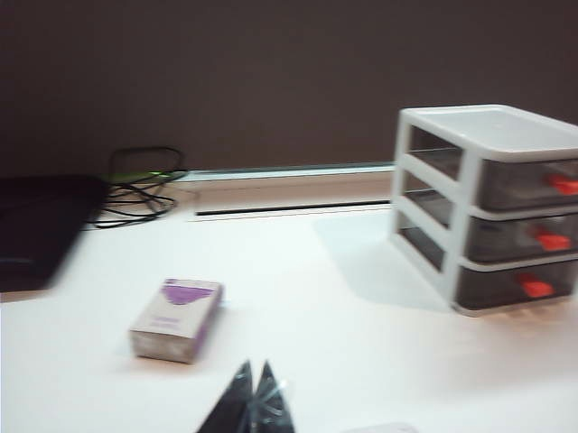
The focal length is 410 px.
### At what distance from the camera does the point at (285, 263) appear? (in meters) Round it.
0.47 meters

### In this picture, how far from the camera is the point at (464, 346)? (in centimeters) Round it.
35 centimeters

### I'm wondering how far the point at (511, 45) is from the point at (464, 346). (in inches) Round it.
21 inches

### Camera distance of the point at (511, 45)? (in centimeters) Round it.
67 centimeters

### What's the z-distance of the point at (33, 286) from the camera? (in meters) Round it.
0.42 meters

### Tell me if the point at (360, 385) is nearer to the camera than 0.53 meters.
Yes

